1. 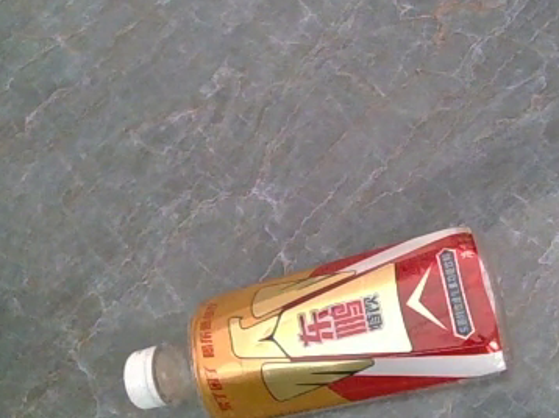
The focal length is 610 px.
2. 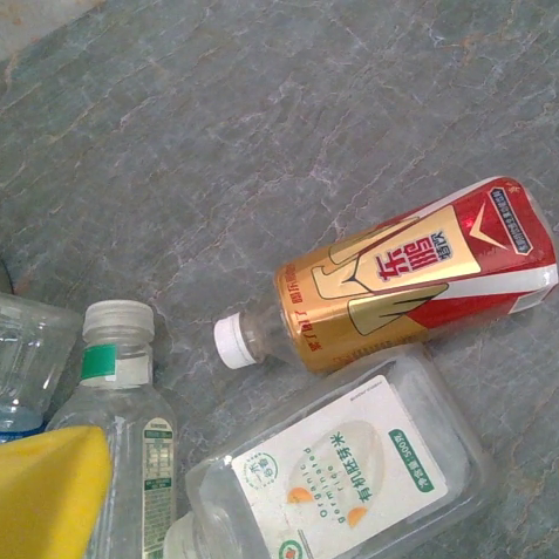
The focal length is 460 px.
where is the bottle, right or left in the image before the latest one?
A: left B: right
B
